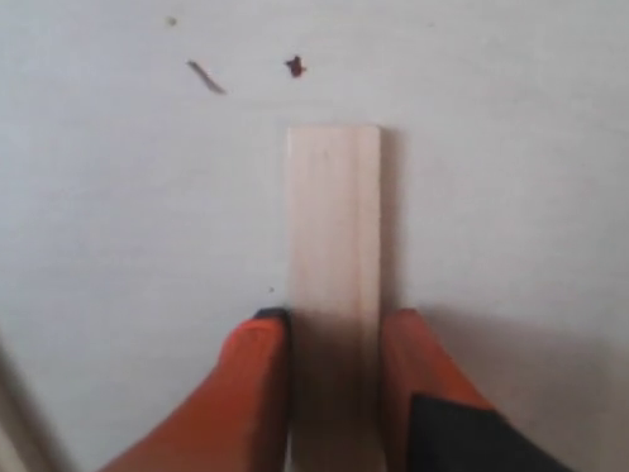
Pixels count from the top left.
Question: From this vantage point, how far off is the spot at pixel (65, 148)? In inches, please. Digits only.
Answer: 5

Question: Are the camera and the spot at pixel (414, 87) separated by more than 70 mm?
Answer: yes

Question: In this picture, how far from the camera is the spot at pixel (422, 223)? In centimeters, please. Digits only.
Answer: 12

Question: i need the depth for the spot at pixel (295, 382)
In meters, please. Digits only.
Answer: 0.11

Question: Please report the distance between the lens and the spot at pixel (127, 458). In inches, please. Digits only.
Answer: 3

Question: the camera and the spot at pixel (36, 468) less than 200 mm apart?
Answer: yes

